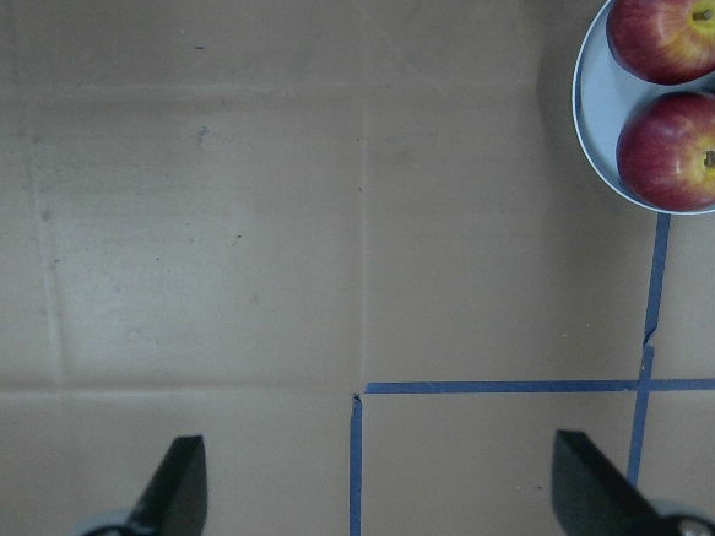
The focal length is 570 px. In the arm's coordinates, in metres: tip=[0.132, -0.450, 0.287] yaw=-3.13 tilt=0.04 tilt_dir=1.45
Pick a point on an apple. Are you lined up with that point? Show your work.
Apple: pixel (670, 144)
Spot straight below the gripper: (351, 260)
Error right in the picture ~ 0.203 m
Error up in the picture ~ 0.084 m
Picture right, in the arm's axes = (cos(yaw), sin(yaw)) = (cos(-3.13), sin(-3.13)) = (-1.000, -0.012)
Picture up, in the arm's axes = (-sin(yaw), cos(yaw)) = (0.012, -1.000)
Move = error right * picture right + error up * picture up = 0.203 * (-1.000, -0.012) + 0.084 * (0.012, -1.000) = (-0.202, -0.086) m
Target = tip + move = (0.132, -0.450) + (-0.202, -0.086) = (-0.070, -0.536) m
Distance to move = sqrt((-0.202)**2 + (-0.086)**2) = 0.220 m
Lined up (within 0.02 m)? 0.220 >= 0.02, so no
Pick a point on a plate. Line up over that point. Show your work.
Plate: pixel (605, 93)
Spot straight below the gripper: (351, 260)
Error right in the picture ~ 0.185 m
Error up in the picture ~ 0.121 m
Picture right, in the arm's axes = (cos(yaw), sin(yaw)) = (cos(-3.13), sin(-3.13)) = (-1.000, -0.012)
Picture up, in the arm's axes = (-sin(yaw), cos(yaw)) = (0.012, -1.000)
Move = error right * picture right + error up * picture up = 0.185 * (-1.000, -0.012) + 0.121 * (0.012, -1.000) = (-0.184, -0.123) m
Target = tip + move = (0.132, -0.450) + (-0.184, -0.123) = (-0.052, -0.573) m
Distance to move = sqrt((-0.184)**2 + (-0.123)**2) = 0.221 m
Lined up already (within 0.02 m)? 0.221 >= 0.02, so no
